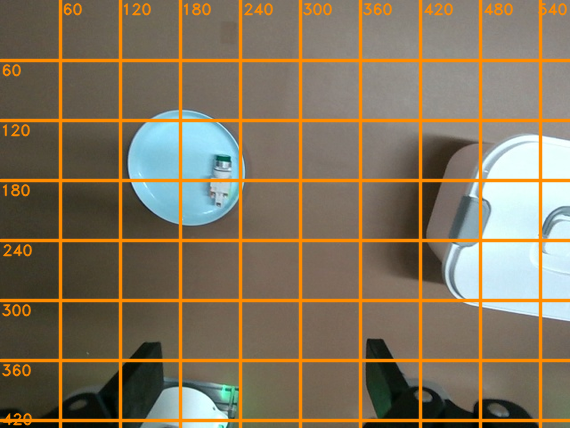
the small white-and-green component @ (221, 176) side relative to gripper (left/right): Left.
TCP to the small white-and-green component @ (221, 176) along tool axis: 38 cm.
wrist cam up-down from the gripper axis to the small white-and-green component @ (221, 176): 9 cm up.
